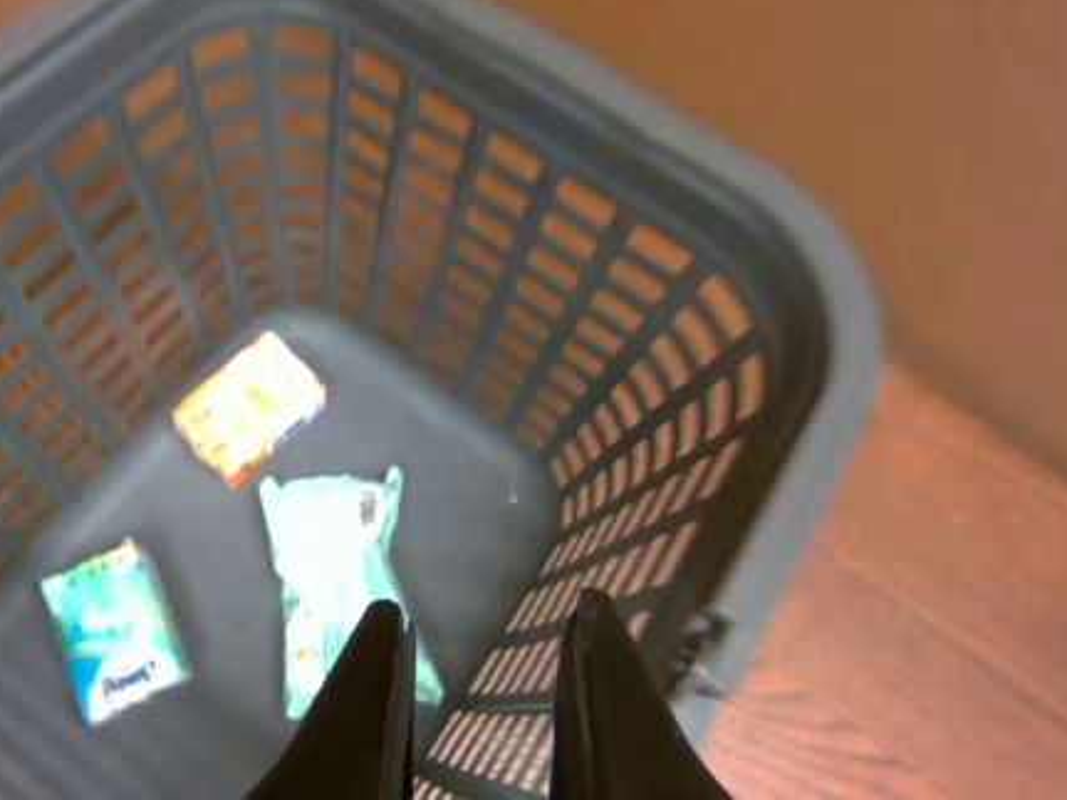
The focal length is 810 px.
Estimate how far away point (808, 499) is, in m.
0.23
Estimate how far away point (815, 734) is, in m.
0.48
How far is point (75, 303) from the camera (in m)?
0.35
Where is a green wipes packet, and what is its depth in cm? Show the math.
Location: (102, 593)
Edge pixels: (89, 558), (139, 701)
Apparent span = √((139 − 89)² + (701 − 558)²) = 151 px
Actual span ≈ 7.4 cm
Distance = focal length × actual span / apparent span = 810 × 7.4 / 151 = 39.7 cm
